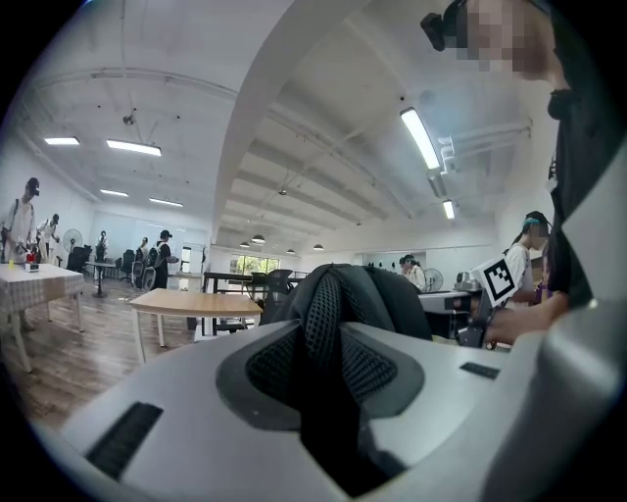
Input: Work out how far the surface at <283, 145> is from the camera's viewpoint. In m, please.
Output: 2.79 metres
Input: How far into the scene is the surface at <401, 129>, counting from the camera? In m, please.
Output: 1.91 metres
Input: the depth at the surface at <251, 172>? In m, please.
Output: 3.98 metres
